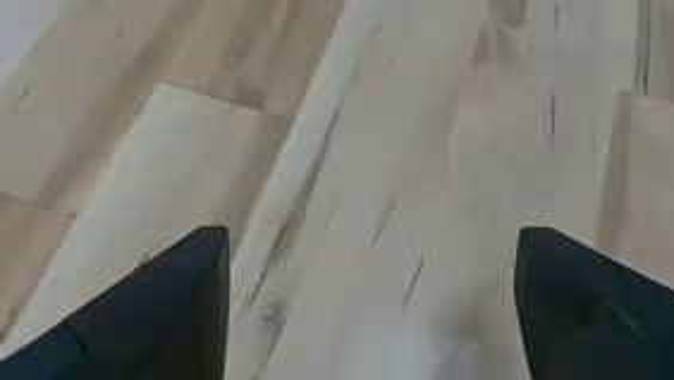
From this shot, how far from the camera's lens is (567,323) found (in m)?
0.092

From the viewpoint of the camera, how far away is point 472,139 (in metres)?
0.226

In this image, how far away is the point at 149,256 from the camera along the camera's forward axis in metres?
0.203

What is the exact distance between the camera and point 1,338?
19.0 cm

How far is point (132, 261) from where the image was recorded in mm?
202

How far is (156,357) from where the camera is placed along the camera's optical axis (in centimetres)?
7.0

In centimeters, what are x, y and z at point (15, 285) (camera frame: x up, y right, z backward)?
(-2.4, -8.2, -19.7)

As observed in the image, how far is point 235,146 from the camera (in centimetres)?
22.2

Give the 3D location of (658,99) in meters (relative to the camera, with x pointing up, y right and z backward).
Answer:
(0.028, 0.097, -0.236)

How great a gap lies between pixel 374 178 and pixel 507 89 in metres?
0.053

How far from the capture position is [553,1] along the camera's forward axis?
25.8 centimetres

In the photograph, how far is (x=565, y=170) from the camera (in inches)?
8.69

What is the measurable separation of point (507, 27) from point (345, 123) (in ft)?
0.218

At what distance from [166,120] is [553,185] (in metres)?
0.112

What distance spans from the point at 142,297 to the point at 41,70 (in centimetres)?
17.6

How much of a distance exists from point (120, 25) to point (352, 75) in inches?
3.05

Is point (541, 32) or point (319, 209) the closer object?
point (319, 209)

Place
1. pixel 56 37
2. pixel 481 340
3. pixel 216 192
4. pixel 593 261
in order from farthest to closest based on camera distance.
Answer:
pixel 56 37 > pixel 216 192 > pixel 481 340 > pixel 593 261

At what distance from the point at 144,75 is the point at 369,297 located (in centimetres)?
9.9

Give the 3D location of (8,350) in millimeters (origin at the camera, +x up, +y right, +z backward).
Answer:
(-39, -80, -189)

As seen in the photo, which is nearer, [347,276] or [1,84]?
[347,276]

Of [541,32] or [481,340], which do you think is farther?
[541,32]

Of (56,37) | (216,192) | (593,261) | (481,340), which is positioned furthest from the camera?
(56,37)
